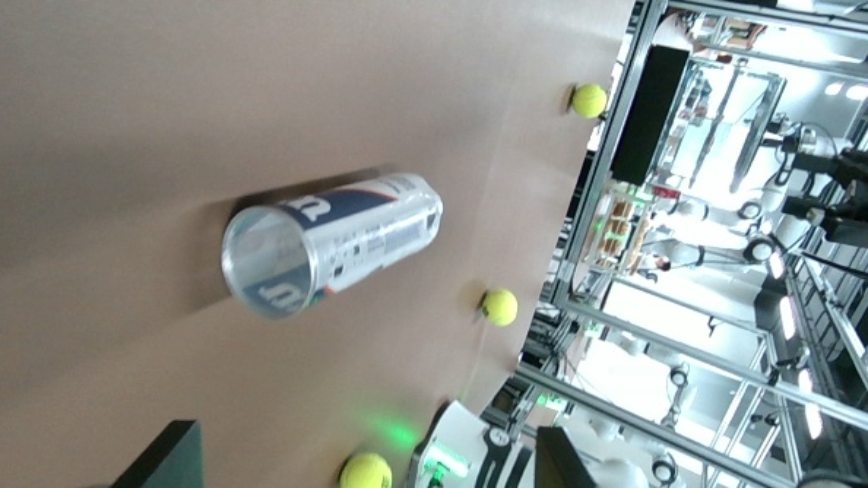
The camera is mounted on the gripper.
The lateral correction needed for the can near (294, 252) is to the left.
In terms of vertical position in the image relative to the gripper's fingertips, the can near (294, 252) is further up.
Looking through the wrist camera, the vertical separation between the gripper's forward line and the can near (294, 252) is 3.9 cm up.
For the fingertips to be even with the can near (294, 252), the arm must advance 20.2 cm.
